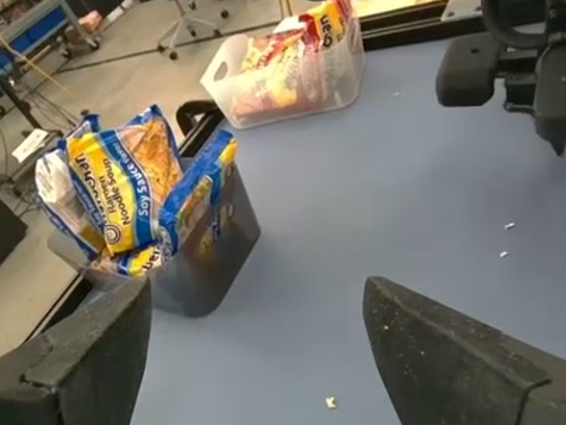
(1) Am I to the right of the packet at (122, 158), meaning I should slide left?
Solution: yep
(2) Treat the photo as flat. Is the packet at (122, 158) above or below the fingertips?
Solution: above
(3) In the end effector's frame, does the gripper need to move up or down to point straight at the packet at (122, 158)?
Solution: down
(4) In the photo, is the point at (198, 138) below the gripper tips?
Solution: nope
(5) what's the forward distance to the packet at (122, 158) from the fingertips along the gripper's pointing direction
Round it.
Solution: 0.35 metres
